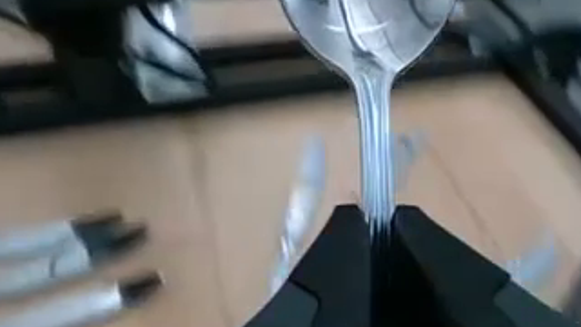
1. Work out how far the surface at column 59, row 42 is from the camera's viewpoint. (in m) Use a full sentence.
The distance between the lens and the surface at column 59, row 42 is 0.418m.
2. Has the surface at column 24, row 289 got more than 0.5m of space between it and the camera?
no
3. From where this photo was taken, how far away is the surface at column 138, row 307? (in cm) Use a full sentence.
Measured from the camera, the surface at column 138, row 307 is 35.1cm away.
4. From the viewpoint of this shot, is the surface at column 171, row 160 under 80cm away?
yes
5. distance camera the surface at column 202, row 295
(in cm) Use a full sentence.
The range from the camera to the surface at column 202, row 295 is 35.9cm.
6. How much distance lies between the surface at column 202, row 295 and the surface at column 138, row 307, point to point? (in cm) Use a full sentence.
The distance from the surface at column 202, row 295 to the surface at column 138, row 307 is 3.7cm.
